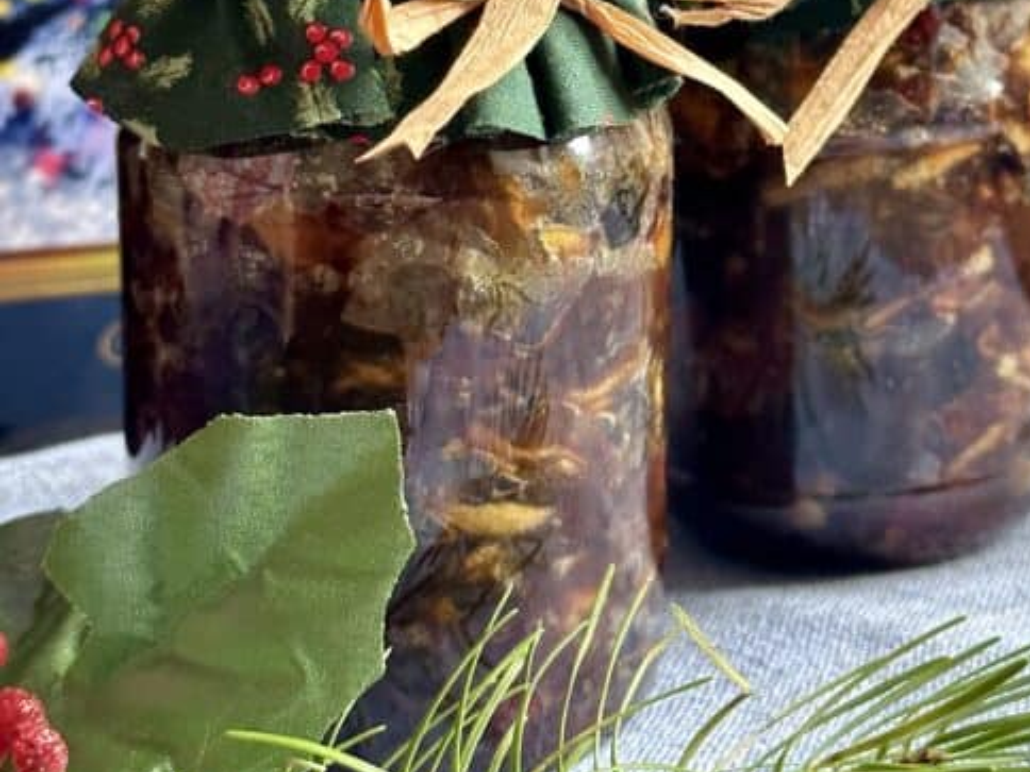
How far from the camera would you say the glass jar at pixel <445, 351> is? Measure in metres.
0.460 m
Tell me the width of the glass jar at pixel <445, 351> in the real world. Measure in metres.
0.072 m
Distance of the jar of mincemeat at pixel <401, 237> from the lens? Measure in metres.
0.456 m
i need the depth for the artificial holly leaf at pixel <228, 598>
Measure in metres.
0.406 m
